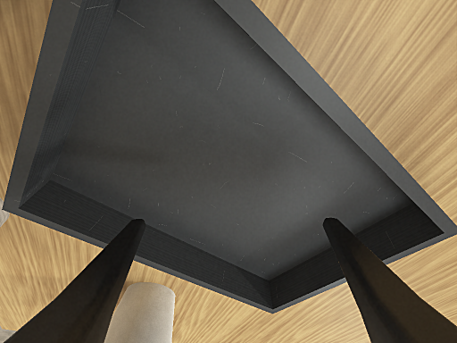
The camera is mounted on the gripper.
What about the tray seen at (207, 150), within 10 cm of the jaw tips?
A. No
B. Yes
B. Yes

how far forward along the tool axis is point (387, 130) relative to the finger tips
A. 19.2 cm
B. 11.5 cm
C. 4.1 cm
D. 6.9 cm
C. 4.1 cm

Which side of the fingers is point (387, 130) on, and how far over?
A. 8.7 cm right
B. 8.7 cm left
A. 8.7 cm right

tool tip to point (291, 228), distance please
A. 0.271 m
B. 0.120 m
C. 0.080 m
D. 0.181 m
C. 0.080 m

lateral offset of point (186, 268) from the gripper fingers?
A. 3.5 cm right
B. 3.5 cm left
B. 3.5 cm left

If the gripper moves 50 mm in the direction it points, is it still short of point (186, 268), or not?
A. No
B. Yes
A. No

